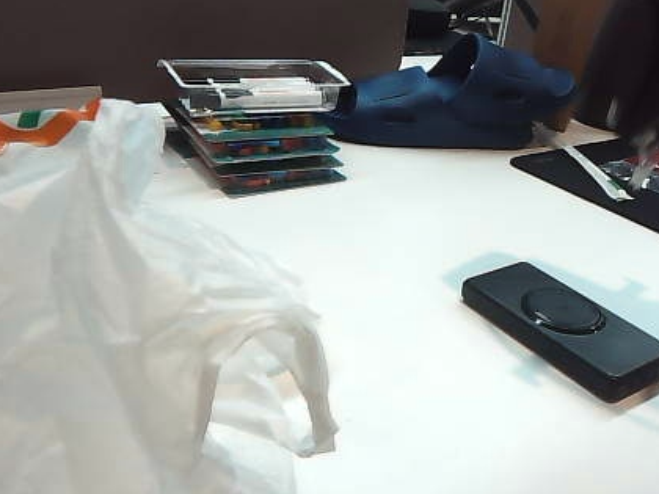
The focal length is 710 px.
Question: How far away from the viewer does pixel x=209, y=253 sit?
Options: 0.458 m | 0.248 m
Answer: 0.248 m

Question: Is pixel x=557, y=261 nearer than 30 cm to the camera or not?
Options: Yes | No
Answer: No

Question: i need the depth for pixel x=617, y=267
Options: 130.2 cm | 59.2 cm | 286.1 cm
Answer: 59.2 cm

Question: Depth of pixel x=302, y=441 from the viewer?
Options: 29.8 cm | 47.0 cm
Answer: 29.8 cm

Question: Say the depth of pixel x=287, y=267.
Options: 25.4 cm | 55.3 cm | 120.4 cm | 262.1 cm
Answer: 55.3 cm

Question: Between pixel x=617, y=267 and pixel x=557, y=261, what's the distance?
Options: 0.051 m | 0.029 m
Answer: 0.051 m

